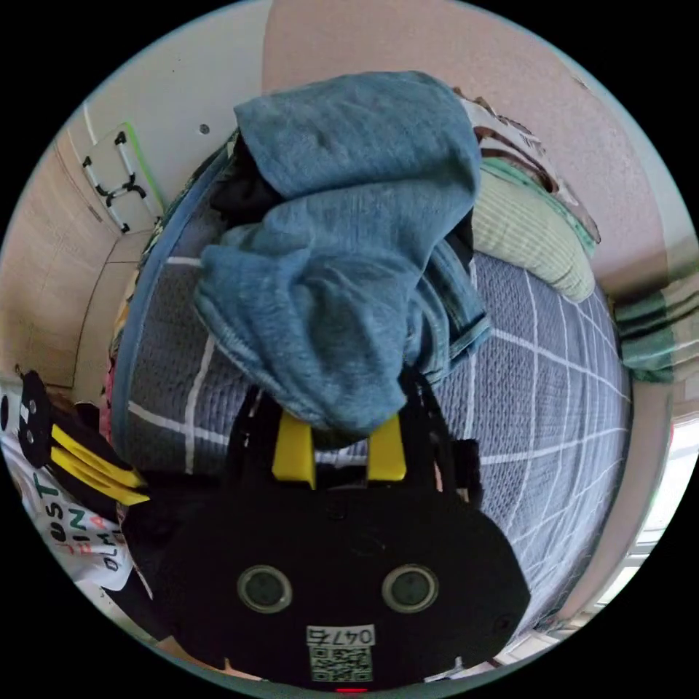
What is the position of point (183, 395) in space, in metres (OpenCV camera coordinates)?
(-0.167, 0.042, 0.159)

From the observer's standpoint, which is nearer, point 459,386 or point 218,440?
point 218,440

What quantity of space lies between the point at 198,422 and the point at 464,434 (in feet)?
0.96

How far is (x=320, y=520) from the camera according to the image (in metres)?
0.04

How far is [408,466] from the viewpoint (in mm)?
61

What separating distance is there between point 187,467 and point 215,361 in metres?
0.12

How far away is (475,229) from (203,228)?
34.6 cm

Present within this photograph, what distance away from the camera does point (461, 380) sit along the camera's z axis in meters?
0.22

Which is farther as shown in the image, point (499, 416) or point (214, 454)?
point (499, 416)

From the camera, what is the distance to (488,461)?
0.695 feet

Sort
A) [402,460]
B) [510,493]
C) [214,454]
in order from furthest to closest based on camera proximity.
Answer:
1. [510,493]
2. [214,454]
3. [402,460]

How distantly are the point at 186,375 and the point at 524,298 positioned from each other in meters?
0.49

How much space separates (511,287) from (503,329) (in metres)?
0.09

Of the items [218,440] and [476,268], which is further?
[476,268]

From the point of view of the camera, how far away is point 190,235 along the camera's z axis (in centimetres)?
18.6

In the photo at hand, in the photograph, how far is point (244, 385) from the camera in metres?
0.17

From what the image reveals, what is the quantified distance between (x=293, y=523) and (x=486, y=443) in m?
0.27

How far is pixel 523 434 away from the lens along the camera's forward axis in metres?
0.23

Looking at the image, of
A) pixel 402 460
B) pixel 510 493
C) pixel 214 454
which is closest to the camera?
pixel 402 460

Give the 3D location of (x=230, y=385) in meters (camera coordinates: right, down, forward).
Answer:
(-0.114, 0.031, 0.172)

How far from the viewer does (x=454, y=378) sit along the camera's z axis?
22.1 cm

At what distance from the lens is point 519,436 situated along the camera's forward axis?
226mm

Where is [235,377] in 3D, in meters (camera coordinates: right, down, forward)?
(-0.109, 0.023, 0.174)
